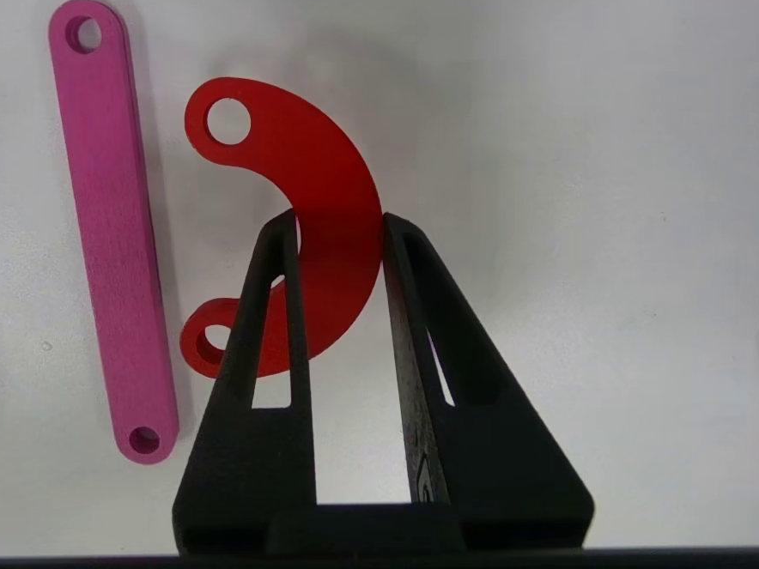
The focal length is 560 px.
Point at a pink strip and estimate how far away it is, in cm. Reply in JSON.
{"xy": [95, 89], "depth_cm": 14.2}
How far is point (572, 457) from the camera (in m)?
0.167
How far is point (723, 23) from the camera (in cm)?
13.8
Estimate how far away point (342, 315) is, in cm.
13.6
